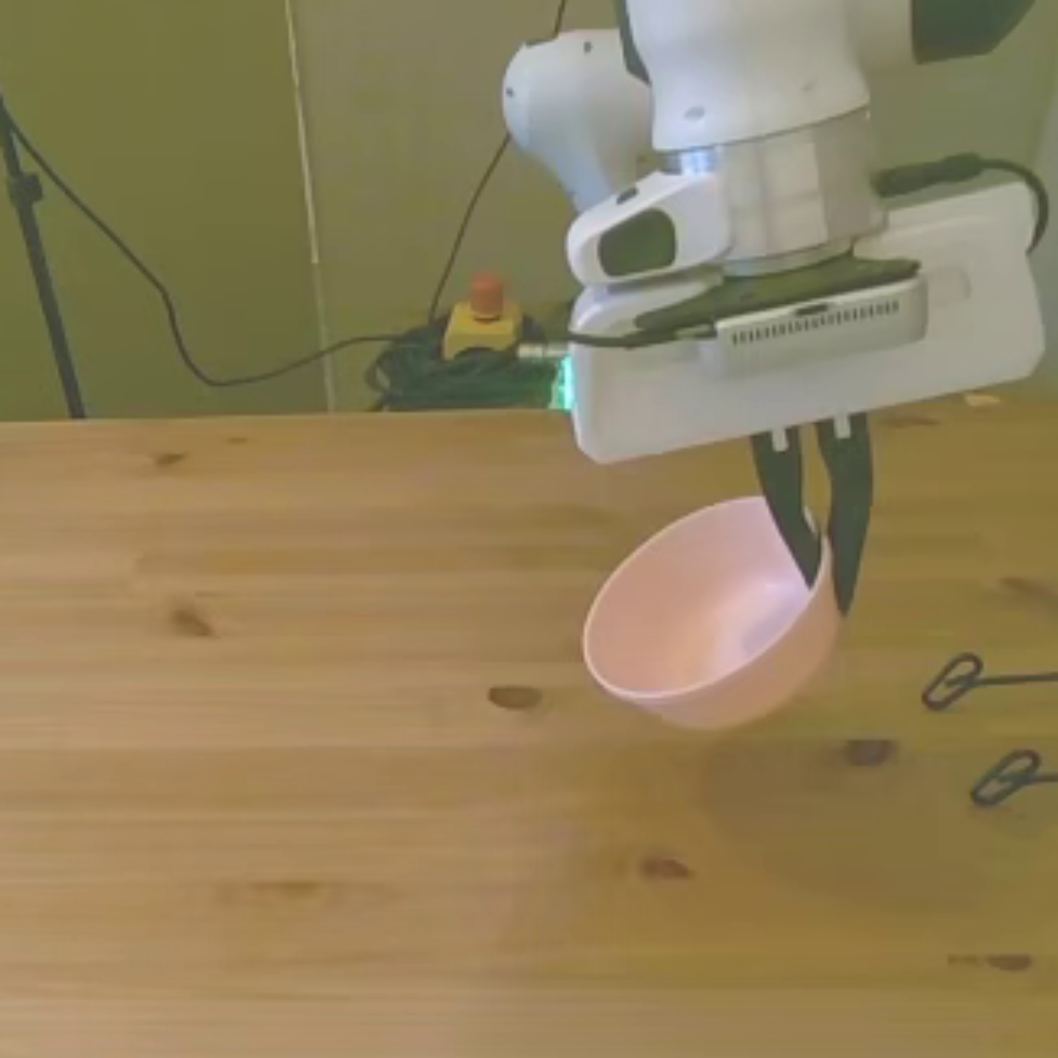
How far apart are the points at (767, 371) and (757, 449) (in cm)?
3.7
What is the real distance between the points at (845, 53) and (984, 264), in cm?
10.3
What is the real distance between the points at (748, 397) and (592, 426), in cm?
6.7
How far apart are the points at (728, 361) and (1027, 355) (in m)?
0.121
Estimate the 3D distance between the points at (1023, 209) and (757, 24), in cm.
14.4
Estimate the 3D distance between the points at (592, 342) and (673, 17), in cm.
13.0
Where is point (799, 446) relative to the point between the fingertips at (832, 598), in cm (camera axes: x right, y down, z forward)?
-2.4, -6.9, -3.5
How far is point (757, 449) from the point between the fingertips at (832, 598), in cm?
8.6
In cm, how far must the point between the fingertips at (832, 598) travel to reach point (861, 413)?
9.3
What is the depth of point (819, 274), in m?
0.517
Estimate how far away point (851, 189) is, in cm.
50.0
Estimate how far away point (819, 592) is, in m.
0.583
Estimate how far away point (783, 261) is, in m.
0.516
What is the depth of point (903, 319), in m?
0.531
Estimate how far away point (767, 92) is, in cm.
48.4
